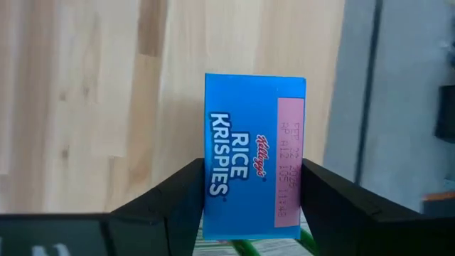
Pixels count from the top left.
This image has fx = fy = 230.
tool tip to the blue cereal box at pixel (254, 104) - 3cm.
